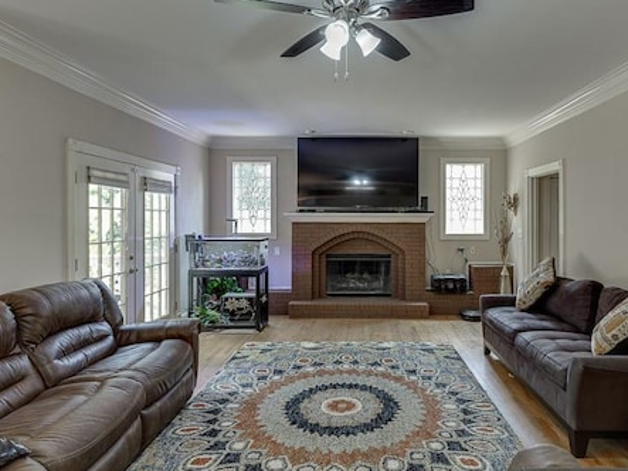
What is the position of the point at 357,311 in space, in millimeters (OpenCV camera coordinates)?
(674, 1120, 6126)

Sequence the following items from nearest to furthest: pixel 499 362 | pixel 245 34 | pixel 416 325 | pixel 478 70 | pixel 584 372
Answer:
pixel 584 372 → pixel 245 34 → pixel 478 70 → pixel 499 362 → pixel 416 325

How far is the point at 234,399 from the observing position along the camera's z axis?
11.3 feet

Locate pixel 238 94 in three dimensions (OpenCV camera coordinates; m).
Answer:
(-0.77, -1.48, 4.33)

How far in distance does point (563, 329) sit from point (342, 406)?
2045mm

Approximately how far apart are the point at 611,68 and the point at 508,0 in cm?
173

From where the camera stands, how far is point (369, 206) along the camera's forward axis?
6.29 meters

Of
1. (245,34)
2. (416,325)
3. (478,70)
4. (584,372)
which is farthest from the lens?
(416,325)

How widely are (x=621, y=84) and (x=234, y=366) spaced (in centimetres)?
442

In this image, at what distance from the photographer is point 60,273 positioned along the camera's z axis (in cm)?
364

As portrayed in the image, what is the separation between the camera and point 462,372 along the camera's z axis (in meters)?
3.85

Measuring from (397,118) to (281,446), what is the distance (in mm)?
4006

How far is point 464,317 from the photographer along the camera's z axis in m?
5.92

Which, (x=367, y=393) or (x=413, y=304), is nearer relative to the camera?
(x=367, y=393)

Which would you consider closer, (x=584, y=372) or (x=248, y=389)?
(x=584, y=372)

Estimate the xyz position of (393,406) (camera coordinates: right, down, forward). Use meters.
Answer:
(0.62, 1.31, 3.18)

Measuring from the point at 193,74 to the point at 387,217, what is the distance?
361 centimetres

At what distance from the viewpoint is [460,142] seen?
21.3 feet

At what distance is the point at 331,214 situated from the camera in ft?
20.9

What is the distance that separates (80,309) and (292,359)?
2.02 metres

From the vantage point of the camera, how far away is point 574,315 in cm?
354

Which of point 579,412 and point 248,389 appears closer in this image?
point 579,412

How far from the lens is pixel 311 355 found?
4.43 meters
